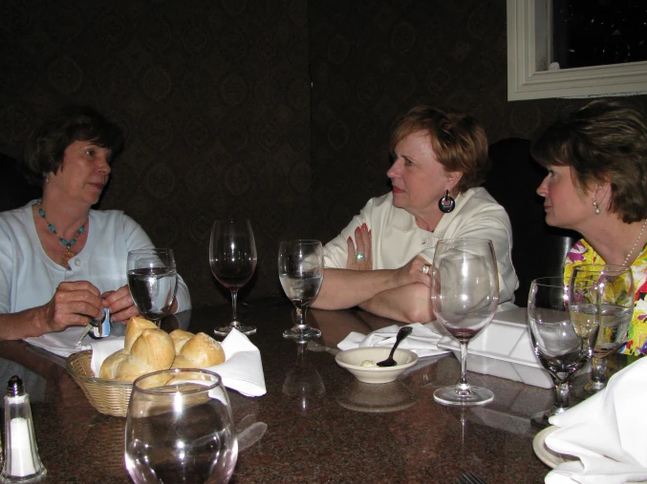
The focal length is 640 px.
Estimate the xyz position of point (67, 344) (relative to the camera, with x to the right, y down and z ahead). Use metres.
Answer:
(-0.54, 0.21, 1.35)

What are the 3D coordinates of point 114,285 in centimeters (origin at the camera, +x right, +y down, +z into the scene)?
(-72, 15, 219)

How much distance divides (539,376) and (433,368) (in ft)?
0.61

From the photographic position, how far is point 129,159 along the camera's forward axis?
315 centimetres

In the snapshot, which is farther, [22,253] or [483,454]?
[22,253]

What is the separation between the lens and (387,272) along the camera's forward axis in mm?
1921

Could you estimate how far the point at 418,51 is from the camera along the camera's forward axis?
328 centimetres

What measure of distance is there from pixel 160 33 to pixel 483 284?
2.70 m

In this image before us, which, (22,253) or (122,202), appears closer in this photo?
(22,253)

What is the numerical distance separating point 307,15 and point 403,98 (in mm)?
918

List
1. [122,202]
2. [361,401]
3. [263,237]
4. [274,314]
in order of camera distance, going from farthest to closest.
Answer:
[263,237] > [122,202] > [274,314] > [361,401]

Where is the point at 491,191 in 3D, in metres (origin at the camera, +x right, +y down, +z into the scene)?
(0.66, -0.20, 2.48)

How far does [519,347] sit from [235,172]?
2.67 m

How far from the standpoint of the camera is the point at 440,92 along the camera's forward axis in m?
3.18

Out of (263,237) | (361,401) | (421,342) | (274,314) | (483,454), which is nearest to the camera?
(483,454)

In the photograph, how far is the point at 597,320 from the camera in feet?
2.69

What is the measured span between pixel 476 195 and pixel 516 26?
0.98 m

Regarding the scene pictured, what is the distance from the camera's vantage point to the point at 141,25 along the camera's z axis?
123 inches

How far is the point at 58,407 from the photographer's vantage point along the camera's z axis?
980 millimetres

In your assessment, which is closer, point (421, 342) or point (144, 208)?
point (421, 342)

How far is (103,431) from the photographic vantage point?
88 cm

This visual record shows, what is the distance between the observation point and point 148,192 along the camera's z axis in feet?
10.6

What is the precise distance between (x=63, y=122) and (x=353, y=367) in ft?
5.48
